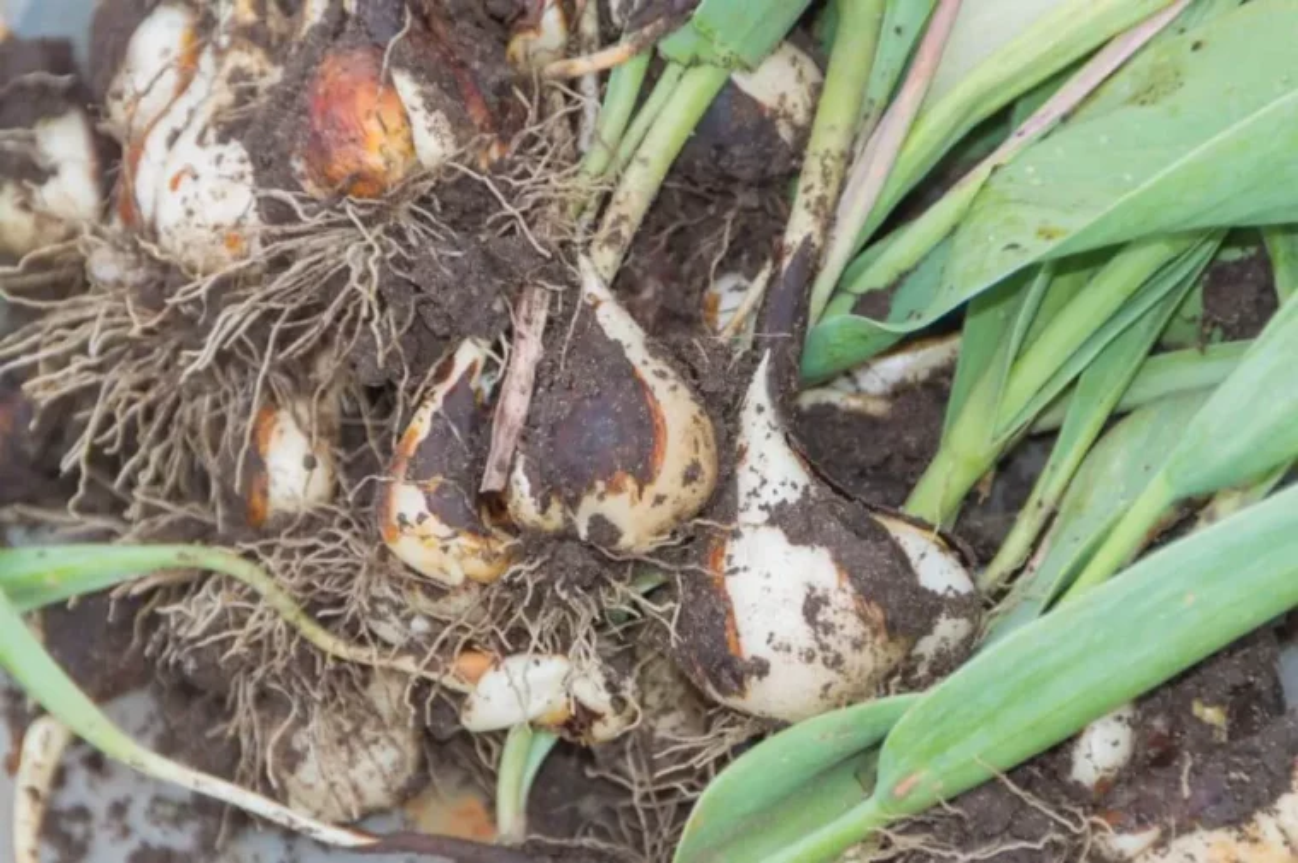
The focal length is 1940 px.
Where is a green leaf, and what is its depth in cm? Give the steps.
Pixel: (1081, 428)
Opposite edges: (986, 588), (1187, 274)
Size in the image = sqrt((1187 - 986)**2 + (588 - 274)**2) = 373 px
Physical size ~ 5.8 cm
Depth = focal length * physical size / size in the image = 1940 * 5.8 / 373 = 30.2 cm
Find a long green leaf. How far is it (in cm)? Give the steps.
Pixel: (1095, 504)
Opposite edges: (991, 641), (1189, 393)
Size in the image = sqrt((1189 - 991)**2 + (641 - 393)**2) = 317 px
Physical size ~ 4.8 cm
Depth = focal length * physical size / size in the image = 1940 * 4.8 / 317 = 29.4 cm
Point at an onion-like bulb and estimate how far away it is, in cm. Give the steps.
Pixel: (812, 585)
Opposite edges: (733, 475), (887, 681)
Size in the image = sqrt((887 - 733)**2 + (681 - 475)**2) = 257 px
Physical size ~ 3.8 cm
Depth = focal length * physical size / size in the image = 1940 * 3.8 / 257 = 28.7 cm
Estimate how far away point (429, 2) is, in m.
0.295
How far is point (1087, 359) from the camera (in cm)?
29.6
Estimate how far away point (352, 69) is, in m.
0.291
